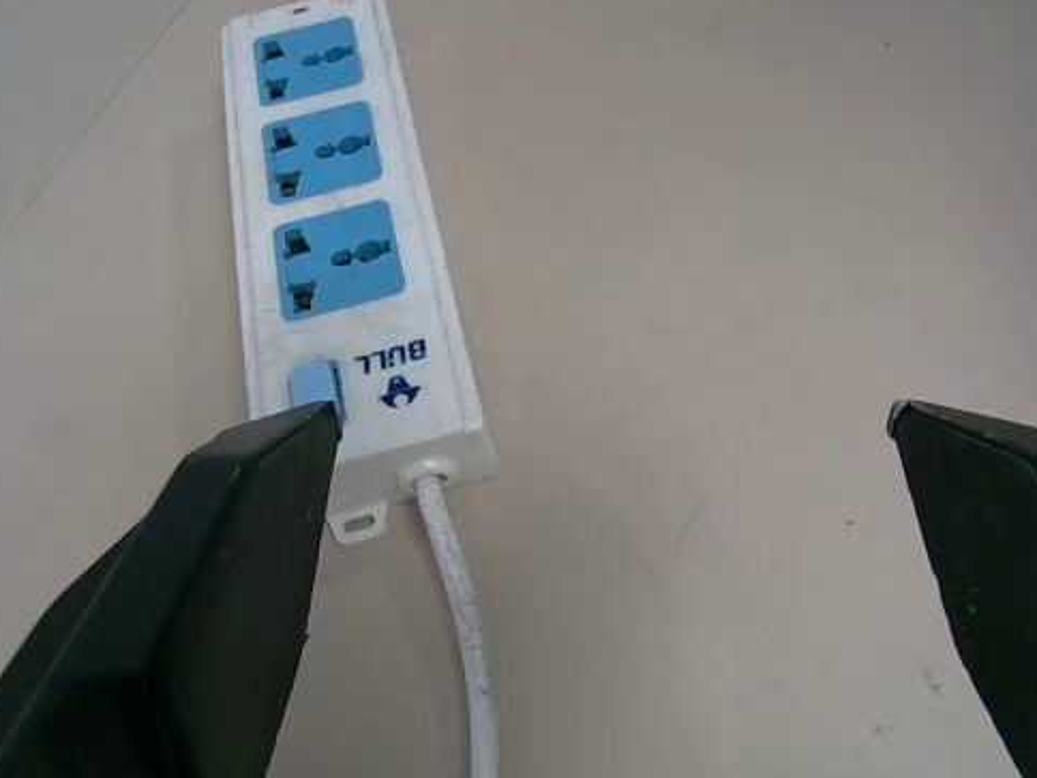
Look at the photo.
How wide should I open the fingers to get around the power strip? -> Approximately 56 millimetres.
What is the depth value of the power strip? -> Approximately 222 millimetres.
